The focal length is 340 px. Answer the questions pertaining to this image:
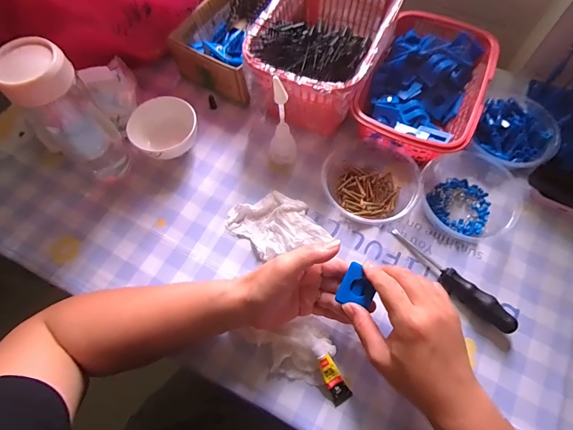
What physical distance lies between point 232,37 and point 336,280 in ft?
1.210

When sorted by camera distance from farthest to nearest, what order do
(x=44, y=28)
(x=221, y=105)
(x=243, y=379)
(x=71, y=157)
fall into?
(x=221, y=105), (x=71, y=157), (x=44, y=28), (x=243, y=379)

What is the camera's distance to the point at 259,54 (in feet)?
1.423

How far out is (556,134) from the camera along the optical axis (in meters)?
0.425

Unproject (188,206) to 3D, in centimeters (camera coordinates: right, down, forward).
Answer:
(-12.9, -1.1, 45.1)

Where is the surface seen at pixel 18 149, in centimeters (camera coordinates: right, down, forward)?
(-39.1, -9.5, 50.0)

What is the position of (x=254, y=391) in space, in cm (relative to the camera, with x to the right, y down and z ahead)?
(-3.3, 18.4, 35.7)

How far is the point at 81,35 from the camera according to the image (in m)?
0.438

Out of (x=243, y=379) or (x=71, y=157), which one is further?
(x=71, y=157)

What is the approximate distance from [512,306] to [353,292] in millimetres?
194

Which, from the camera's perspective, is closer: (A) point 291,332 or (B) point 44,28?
(A) point 291,332

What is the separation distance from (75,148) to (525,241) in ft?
1.902

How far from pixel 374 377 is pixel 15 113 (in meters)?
0.612

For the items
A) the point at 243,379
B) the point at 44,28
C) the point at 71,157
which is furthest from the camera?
the point at 71,157

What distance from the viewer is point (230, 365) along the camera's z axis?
369 millimetres

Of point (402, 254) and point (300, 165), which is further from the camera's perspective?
point (300, 165)

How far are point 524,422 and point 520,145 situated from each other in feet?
1.052

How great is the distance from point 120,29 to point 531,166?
0.559 meters

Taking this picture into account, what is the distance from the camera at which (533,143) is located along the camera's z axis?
17.34 inches

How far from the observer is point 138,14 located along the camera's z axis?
0.464 metres

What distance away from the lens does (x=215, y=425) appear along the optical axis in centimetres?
49.7

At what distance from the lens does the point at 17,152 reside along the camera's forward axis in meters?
0.498

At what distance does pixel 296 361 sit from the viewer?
0.361 meters
